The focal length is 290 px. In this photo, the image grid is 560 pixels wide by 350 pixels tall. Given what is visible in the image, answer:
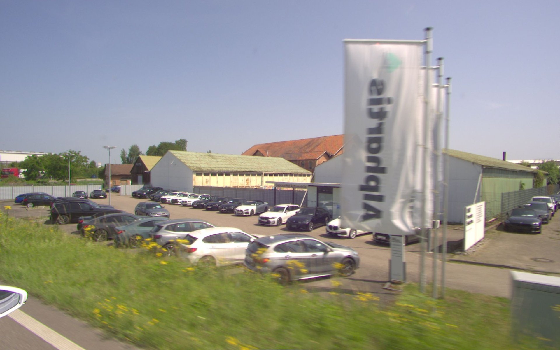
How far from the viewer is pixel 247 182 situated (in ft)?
175

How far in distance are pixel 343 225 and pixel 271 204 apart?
107 ft

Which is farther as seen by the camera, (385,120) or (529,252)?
(529,252)

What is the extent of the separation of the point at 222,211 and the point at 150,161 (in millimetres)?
42967

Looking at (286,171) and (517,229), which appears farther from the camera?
(286,171)

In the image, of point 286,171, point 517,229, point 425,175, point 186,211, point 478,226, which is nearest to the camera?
point 425,175

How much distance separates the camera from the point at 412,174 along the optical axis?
5.40 metres

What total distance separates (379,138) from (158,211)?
920 inches

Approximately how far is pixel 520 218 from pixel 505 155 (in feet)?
178

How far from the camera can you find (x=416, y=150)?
5.37m

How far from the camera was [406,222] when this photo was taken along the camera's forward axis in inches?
218

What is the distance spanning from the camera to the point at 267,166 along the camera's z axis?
199 feet

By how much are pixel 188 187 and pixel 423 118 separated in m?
45.0

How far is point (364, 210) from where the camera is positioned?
5.72 m

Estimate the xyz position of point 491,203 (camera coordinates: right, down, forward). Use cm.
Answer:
(1773, 188, 2403)

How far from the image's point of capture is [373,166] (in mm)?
5640

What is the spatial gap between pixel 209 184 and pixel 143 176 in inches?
995

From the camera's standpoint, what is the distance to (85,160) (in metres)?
79.5

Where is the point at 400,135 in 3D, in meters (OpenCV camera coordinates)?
(2.24, -0.81, 5.35)

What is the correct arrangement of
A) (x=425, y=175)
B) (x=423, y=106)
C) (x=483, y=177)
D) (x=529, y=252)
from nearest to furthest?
(x=425, y=175) → (x=423, y=106) → (x=529, y=252) → (x=483, y=177)

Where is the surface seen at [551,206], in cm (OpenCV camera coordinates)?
(2393, 223, 2525)

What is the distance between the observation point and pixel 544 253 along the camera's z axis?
13482mm
